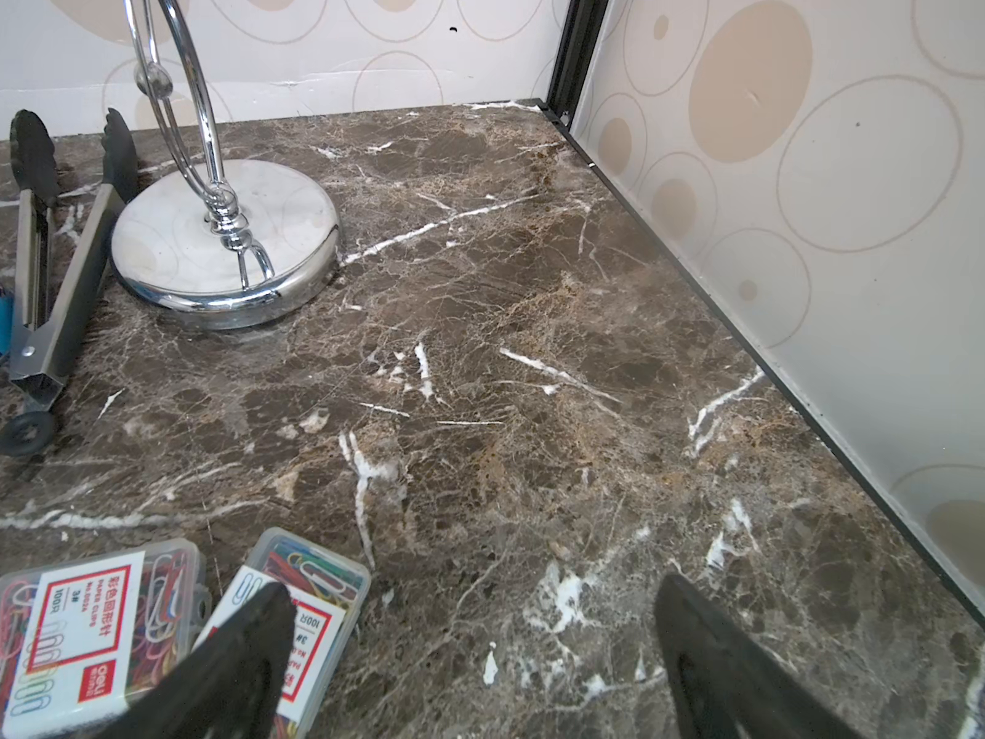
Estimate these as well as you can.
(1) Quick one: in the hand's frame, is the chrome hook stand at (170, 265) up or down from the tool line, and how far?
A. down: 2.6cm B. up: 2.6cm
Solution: B
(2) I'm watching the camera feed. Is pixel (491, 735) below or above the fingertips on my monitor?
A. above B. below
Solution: B
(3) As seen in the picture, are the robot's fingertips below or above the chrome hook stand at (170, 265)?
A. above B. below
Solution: B
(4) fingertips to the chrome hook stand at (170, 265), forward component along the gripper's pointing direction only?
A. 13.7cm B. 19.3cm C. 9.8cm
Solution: B
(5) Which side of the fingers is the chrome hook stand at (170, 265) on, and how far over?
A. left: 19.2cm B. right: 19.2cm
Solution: A
